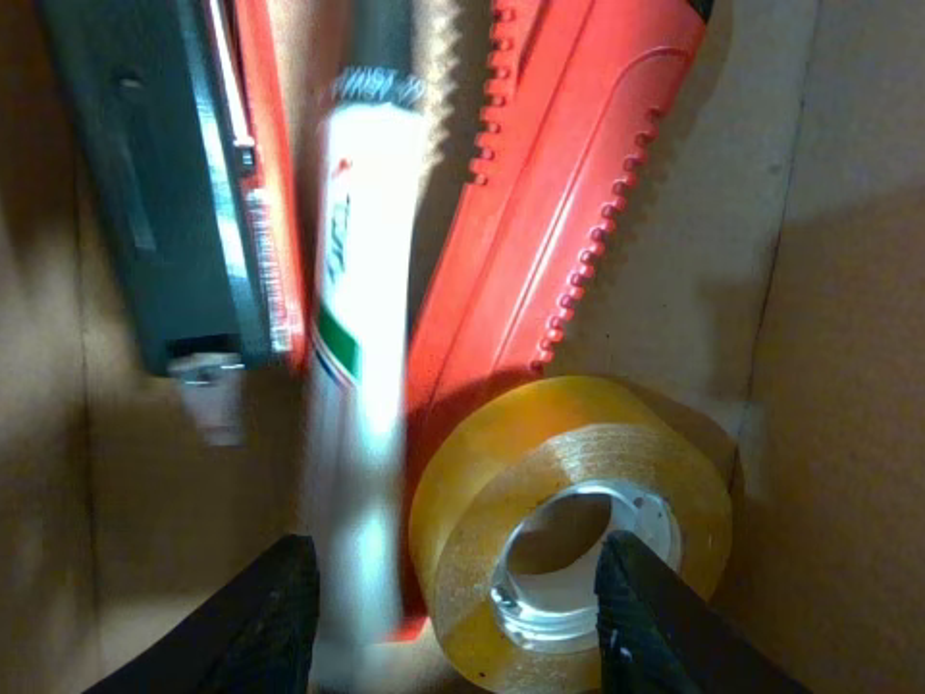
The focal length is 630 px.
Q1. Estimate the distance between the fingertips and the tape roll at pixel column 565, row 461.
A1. 1.0 inches

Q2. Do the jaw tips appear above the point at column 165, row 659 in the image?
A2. yes

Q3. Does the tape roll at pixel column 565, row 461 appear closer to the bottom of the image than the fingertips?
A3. no

